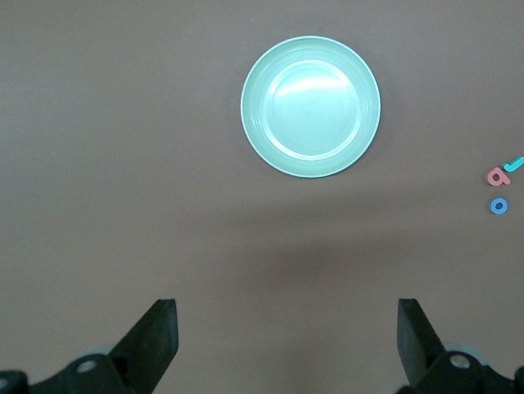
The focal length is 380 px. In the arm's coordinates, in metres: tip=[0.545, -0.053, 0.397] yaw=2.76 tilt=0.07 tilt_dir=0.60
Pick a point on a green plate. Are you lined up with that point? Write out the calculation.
Green plate: at (310, 106)
Where the gripper would land: (315, 170)
Offset right in the picture ≈ -0.005 m
Offset up in the picture ≈ 0.091 m
Picture right, in the arm's axes = (cos(yaw), sin(yaw)) = (cos(2.76), sin(2.76)) = (-0.928, 0.372)
Picture up, in the arm's axes = (-sin(yaw), cos(yaw)) = (-0.372, -0.928)
Move = offset right * picture right + offset up * picture up = -0.005 * (-0.928, 0.372) + 0.091 * (-0.372, -0.928) = (-0.029, -0.086) m
Goal = tip + move = (0.545, -0.053) + (-0.029, -0.086) = (0.516, -0.139) m
Distance to move = sqrt((-0.029)^2 + (-0.086)^2) = 0.091 m
Lined up (within 0.02 m)? 0.091 >= 0.02, so no
